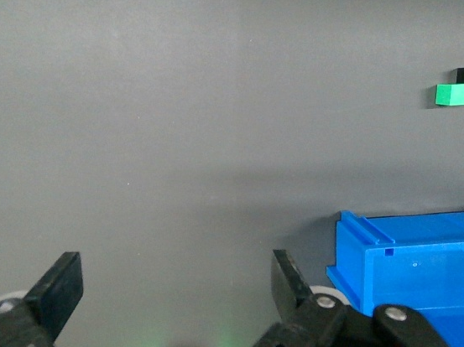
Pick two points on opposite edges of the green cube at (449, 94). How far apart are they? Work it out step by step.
Physical span ≈ 3.6 cm
Edge pixels: (449, 84), (449, 105)
Apparent span = 105 - 84 = 21 px
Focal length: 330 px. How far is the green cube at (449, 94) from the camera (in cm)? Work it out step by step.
Distance from the camera = focal length × physical span / apparent span = 330 × 3.6 / 21 = 56.6 cm
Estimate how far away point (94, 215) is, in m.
0.623
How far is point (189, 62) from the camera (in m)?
0.575
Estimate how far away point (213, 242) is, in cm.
63.5
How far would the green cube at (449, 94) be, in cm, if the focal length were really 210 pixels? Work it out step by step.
Distance from the camera = focal length × physical span / apparent span = 210 × 3.6 / 21 = 36.0 cm
